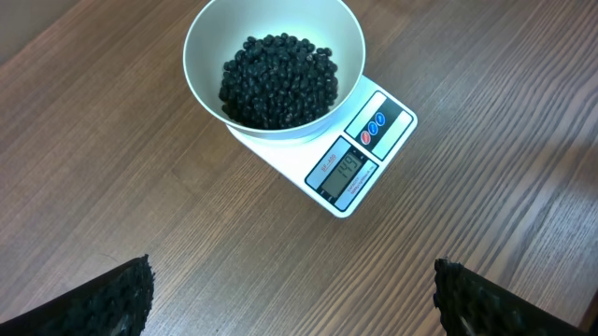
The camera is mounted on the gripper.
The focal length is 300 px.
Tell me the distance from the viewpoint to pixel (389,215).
Maybe 33.9 cm.
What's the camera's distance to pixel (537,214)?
Estimated at 33.8 cm.
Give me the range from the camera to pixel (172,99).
It's about 38.0 cm away.
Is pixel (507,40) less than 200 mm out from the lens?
No.
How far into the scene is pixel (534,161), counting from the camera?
Approximately 35.4 cm.
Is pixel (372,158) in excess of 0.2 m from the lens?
Yes.
